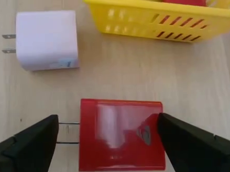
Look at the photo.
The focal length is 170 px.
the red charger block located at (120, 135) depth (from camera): 103 millimetres
